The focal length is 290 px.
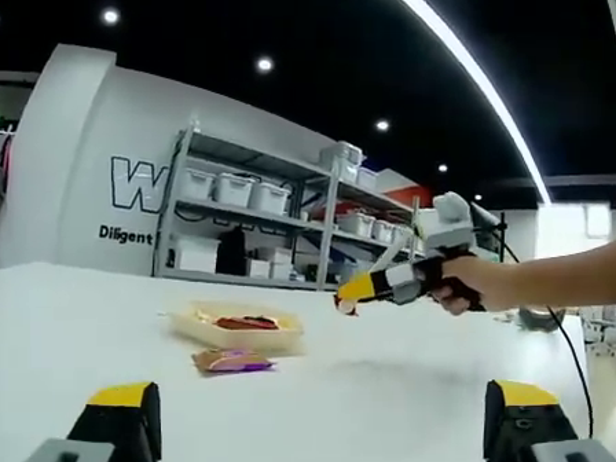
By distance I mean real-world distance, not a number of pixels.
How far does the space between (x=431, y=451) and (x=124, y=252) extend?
2.744m

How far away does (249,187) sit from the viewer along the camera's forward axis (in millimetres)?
2376

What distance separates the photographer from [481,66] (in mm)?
1825

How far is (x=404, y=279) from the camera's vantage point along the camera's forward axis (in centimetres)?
31.9

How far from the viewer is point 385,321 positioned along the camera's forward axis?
754 mm

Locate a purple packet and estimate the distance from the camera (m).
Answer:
[233,362], 0.277 m

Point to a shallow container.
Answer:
(238, 329)

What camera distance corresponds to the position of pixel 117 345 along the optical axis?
0.276 m

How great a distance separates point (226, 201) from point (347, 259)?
5.645 feet

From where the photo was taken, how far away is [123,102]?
219.9cm

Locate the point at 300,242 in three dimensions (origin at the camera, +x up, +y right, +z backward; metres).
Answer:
(-0.129, -0.085, -3.245)

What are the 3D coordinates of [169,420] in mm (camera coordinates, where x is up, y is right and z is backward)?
(-134, -104, -161)

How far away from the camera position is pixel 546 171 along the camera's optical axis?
143.98 inches

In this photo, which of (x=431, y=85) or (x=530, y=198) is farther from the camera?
(x=530, y=198)

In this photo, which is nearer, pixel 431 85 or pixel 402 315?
pixel 402 315

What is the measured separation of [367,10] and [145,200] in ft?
8.413

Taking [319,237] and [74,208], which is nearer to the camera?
[74,208]

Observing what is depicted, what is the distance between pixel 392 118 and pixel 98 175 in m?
3.460

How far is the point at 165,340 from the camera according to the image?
34.3 cm
